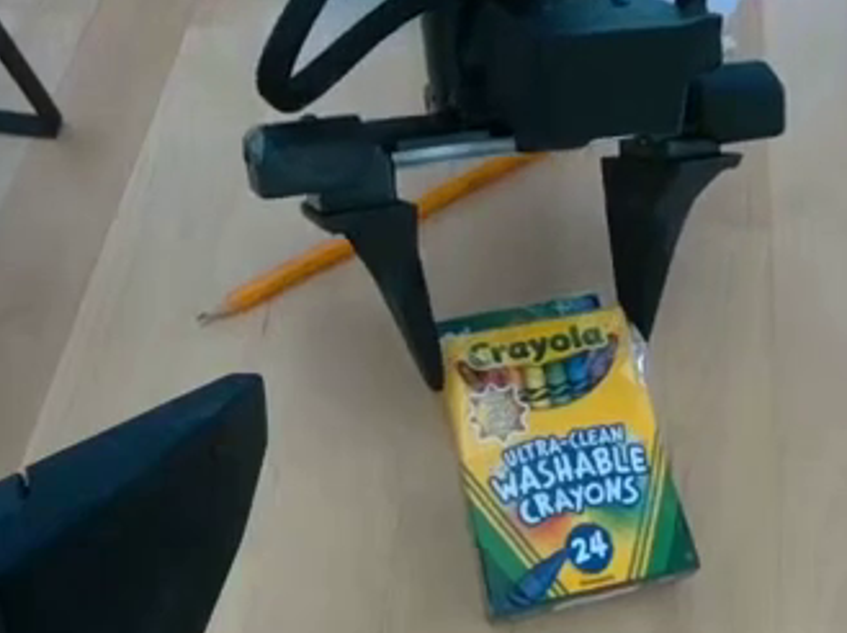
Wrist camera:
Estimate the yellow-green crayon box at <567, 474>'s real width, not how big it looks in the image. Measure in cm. around 7.0 cm
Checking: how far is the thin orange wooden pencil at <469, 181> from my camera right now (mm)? around 369 mm
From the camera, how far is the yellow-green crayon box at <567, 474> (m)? around 0.284 m
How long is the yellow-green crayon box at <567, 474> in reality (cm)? around 10.3 cm
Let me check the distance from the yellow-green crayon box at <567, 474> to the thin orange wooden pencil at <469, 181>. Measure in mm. around 143 mm
